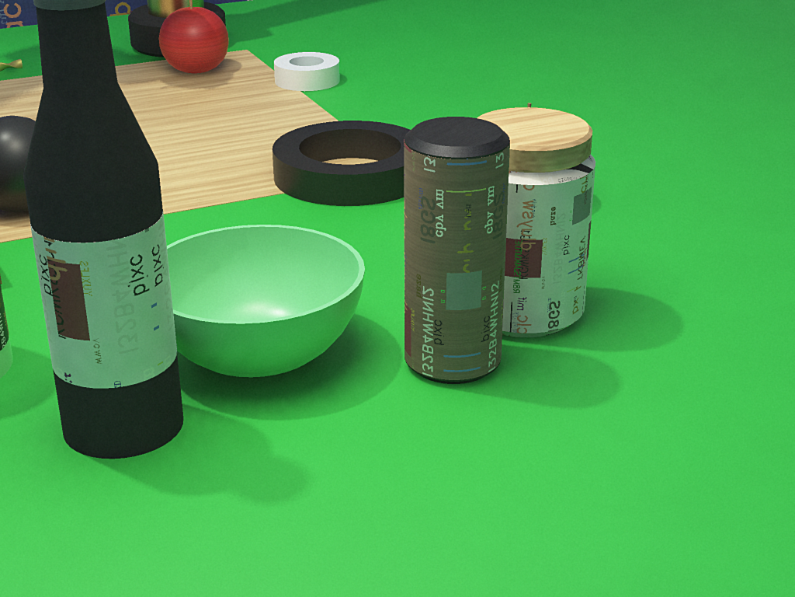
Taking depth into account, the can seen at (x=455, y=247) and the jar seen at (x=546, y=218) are 7.2cm apart.
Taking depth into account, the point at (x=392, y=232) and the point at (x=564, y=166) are 20.2cm apart.
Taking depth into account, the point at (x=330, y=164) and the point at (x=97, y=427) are 34.4cm apart.
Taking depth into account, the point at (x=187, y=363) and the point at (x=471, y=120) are 20.5cm apart.
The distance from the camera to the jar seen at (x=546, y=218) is 65.6cm.
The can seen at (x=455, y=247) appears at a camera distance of 60.9cm.
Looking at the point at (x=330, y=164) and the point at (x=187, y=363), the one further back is the point at (x=330, y=164).
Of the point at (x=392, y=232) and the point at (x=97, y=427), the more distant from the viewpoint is the point at (x=392, y=232).
